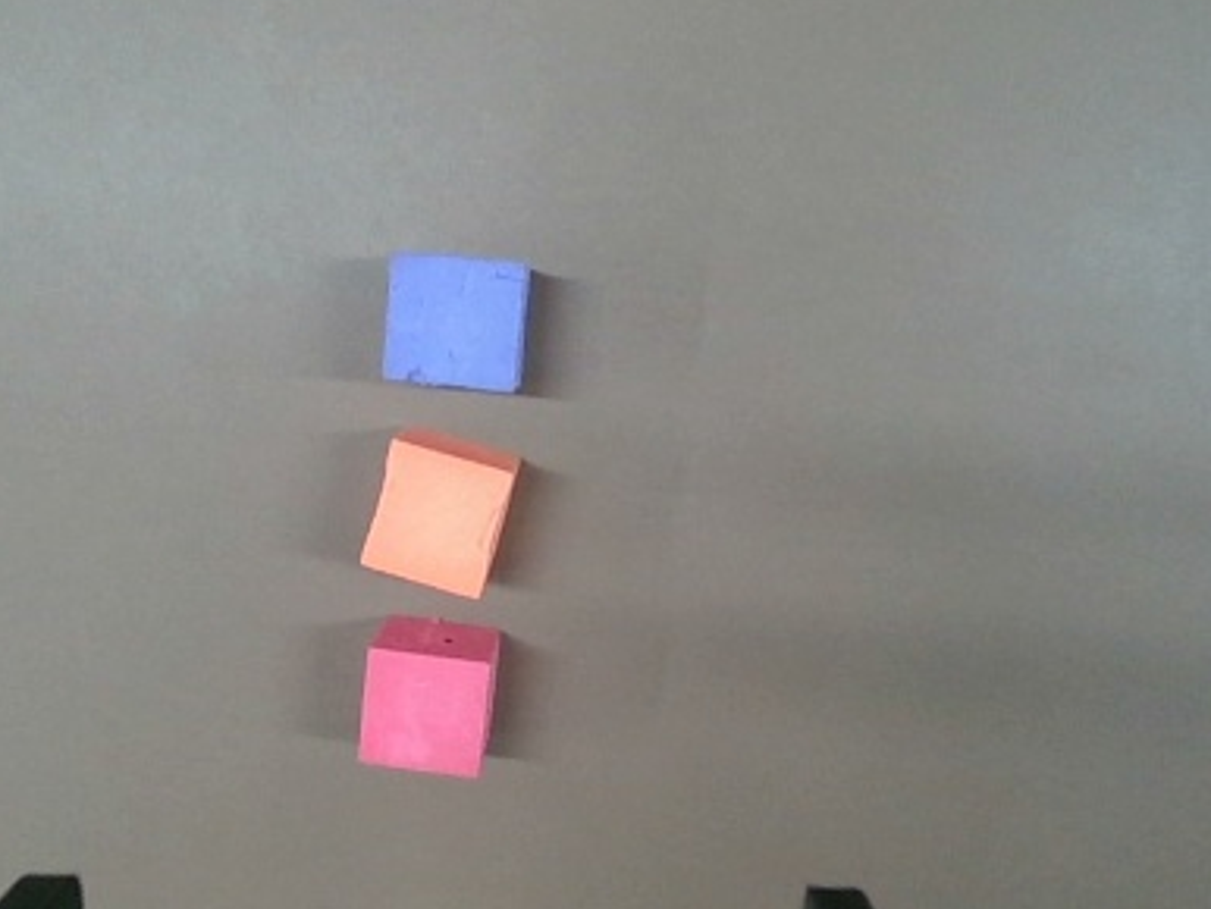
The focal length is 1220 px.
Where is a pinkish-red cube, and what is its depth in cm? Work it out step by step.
Pixel: (431, 669)
Endpoints: (418, 768), (438, 622)
Apparent size = √((438 - 418)² + (768 - 622)²) = 147 px
Physical size ≈ 7.5 cm
Depth = focal length · physical size / apparent size = 1220 · 7.5 / 147 = 62.2 cm
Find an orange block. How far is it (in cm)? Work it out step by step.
Pixel: (443, 496)
Endpoints: (380, 495), (501, 528)
Apparent size = √((501 - 380)² + (528 - 495)²) = 125 px
Physical size ≈ 6.0 cm
Depth = focal length · physical size / apparent size = 1220 · 6.0 / 125 = 58.6 cm
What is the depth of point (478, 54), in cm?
59.2
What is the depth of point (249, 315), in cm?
62.0
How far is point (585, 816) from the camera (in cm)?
65.2
